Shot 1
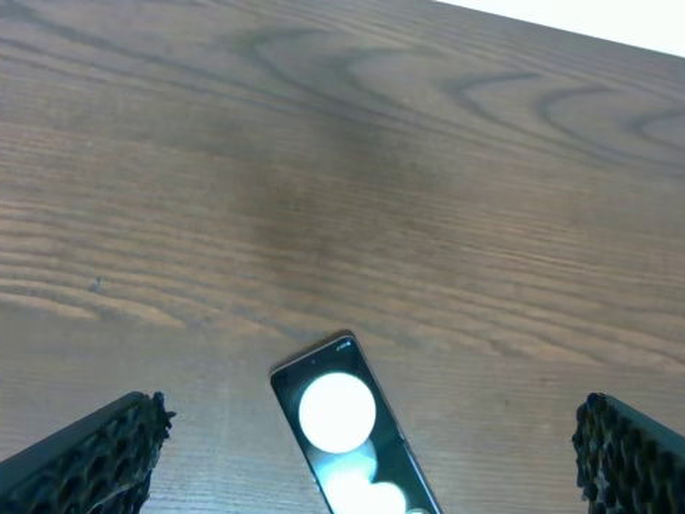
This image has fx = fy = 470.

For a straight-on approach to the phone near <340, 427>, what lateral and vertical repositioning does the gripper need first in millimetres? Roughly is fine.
22 left, then 187 down

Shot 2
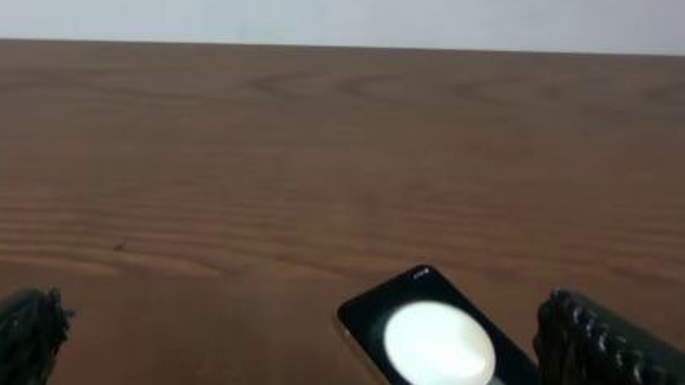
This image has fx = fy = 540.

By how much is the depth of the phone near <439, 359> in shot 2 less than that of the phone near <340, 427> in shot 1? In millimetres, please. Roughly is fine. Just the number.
71

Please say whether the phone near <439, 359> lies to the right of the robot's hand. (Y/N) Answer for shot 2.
Y

